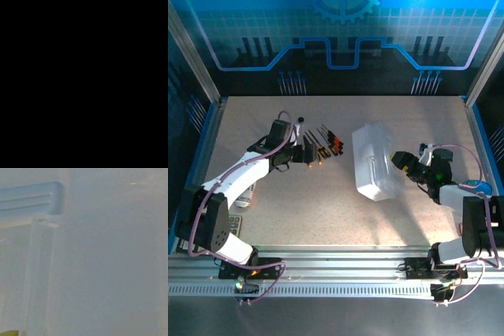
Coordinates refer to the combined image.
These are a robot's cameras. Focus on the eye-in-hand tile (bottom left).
relative depth pixel (56, 216) wrt pixel (138, 314) - 2.1 in
relative depth pixel (133, 179) wrt pixel (95, 278) - 1.3 in
relative depth pixel (8, 268) wrt pixel (132, 320) - 1.9 in
viewer distance to pixel (91, 208) - 8.1 in
pixel (138, 314) → pixel (91, 208) length - 3.8 in
